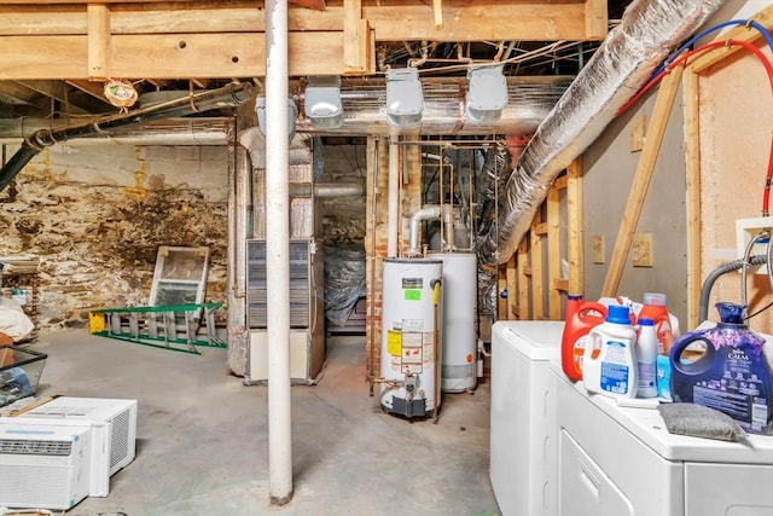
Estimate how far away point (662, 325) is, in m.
1.15
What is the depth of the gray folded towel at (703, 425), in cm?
78.6
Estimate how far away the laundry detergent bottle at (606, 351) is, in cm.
98.7
